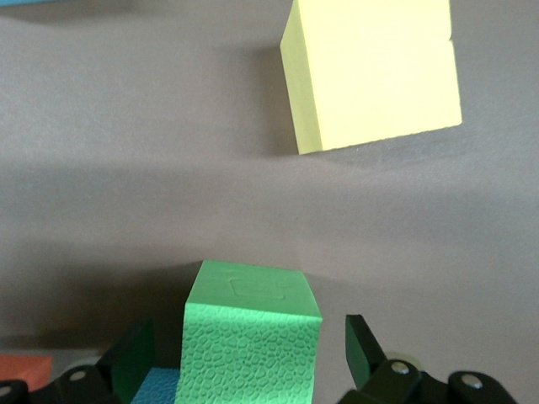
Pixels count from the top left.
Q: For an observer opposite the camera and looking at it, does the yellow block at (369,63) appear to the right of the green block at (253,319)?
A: no
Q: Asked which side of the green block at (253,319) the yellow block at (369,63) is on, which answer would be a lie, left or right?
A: left
